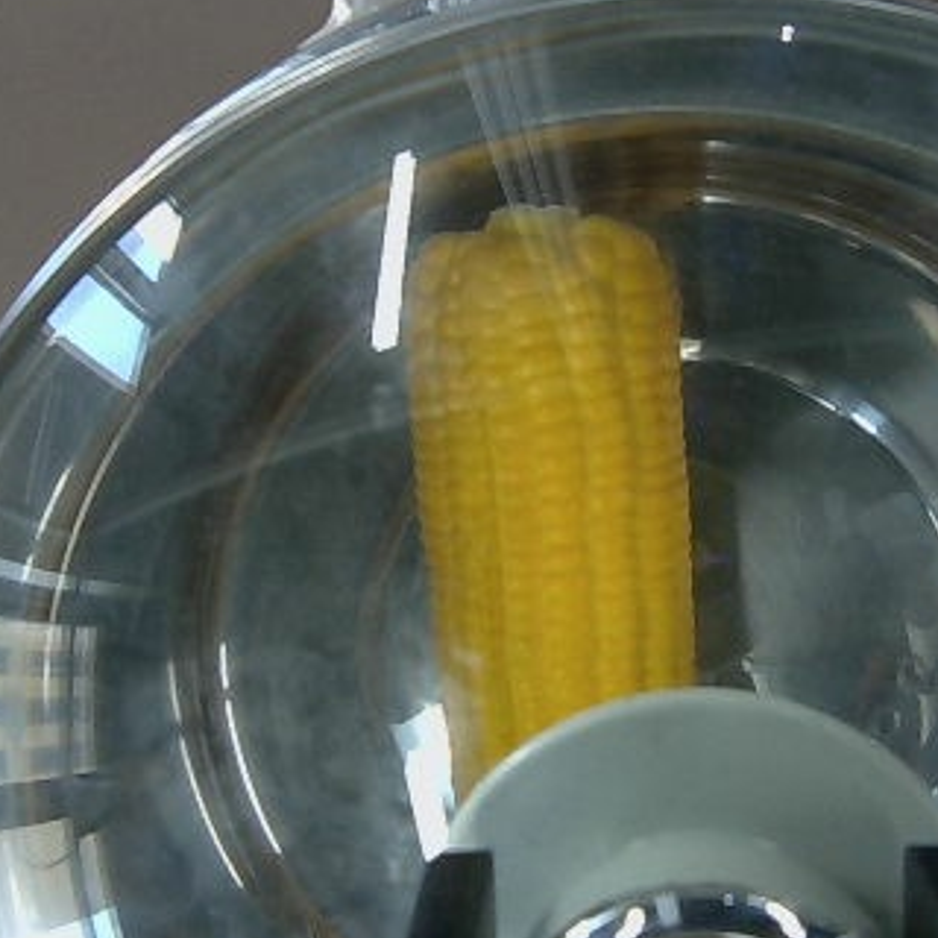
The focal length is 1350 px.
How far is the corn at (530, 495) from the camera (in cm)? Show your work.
Actual size ≈ 4.8 cm
Opposite edges: (419, 502), (688, 486)
Size in pixels = √((688 - 419)² + (502 - 486)²) = 269 px
Distance = focal length · actual size / size in pixels = 1350 · 4.8 / 269 = 24.1 cm
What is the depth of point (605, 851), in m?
0.139
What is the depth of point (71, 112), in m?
0.322
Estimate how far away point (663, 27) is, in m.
0.180
